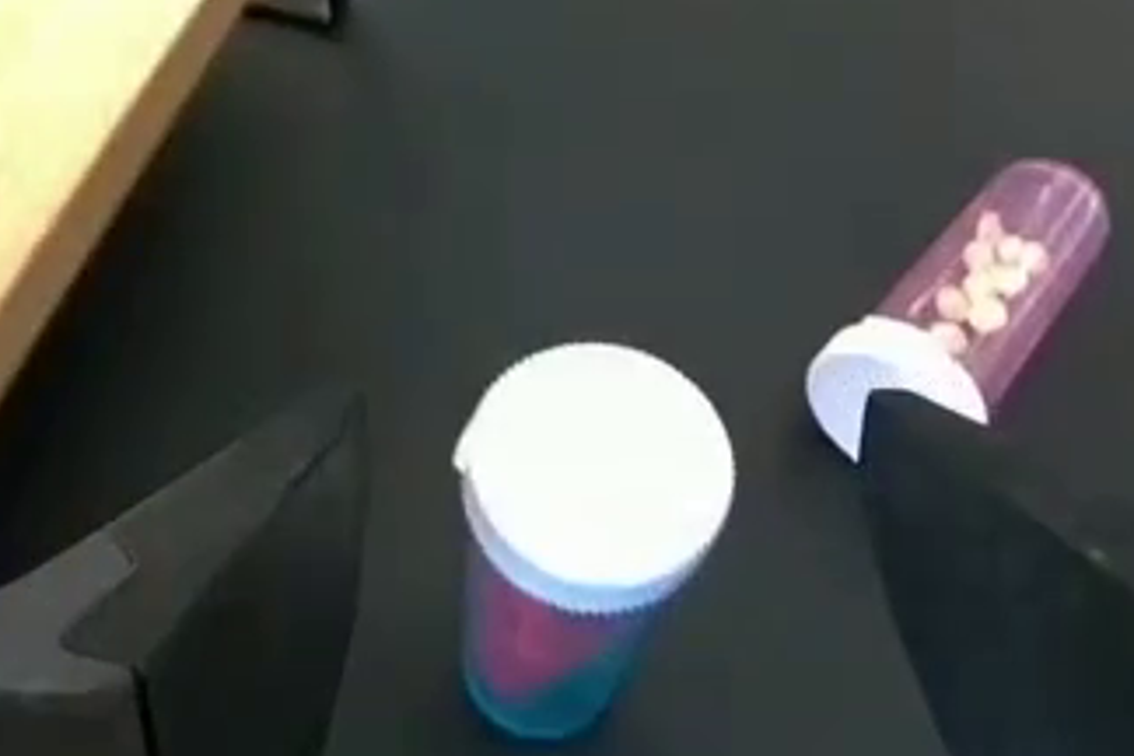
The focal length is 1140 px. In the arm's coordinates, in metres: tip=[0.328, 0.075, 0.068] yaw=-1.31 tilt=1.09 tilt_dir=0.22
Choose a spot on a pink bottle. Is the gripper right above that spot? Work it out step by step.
Pink bottle: pixel (971, 299)
Spot straight below the gripper: (622, 436)
Error right in the picture ≈ 0.066 m
Error up in the picture ≈ 0.056 m
Picture right, in the arm's axes = (cos(yaw), sin(yaw)) = (cos(-1.31), sin(-1.31)) = (0.258, -0.966)
Picture up, in the arm's axes = (-sin(yaw), cos(yaw)) = (0.966, 0.258)
Move = error right × picture right + error up × picture up = 0.066 × (0.258, -0.966) + 0.056 × (0.966, 0.258) = (0.071, -0.049) m
New position = tip + move = (0.328, 0.075) + (0.071, -0.049) = (0.399, 0.026) m
Distance to move = √(0.071² + (-0.049)²) = 0.086 m
Lined up (within 0.02 m)? 0.086 ≥ 0.02, so no
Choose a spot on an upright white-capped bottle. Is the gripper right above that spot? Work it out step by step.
Upright white-capped bottle: pixel (589, 526)
Spot straight below the gripper: (622, 436)
Error right in the picture ≈ -0.004 m
Error up in the picture ≈ -0.009 m
Picture right, in the arm's axes = (cos(yaw), sin(yaw)) = (cos(-1.31), sin(-1.31)) = (0.258, -0.966)
Picture up, in the arm's axes = (-sin(yaw), cos(yaw)) = (0.966, 0.258)
Move = error right × picture right + error up × picture up = -0.004 × (0.258, -0.966) + (-0.009) × (0.966, 0.258) = (-0.010, 0.002) m
New position = tip + move = (0.328, 0.075) + (-0.010, 0.002) = (0.318, 0.077) m
Distance to move = √((-0.010)² + 0.002²) = 0.010 m
Lined up (within 0.02 m)? 0.010 < 0.02, so yes
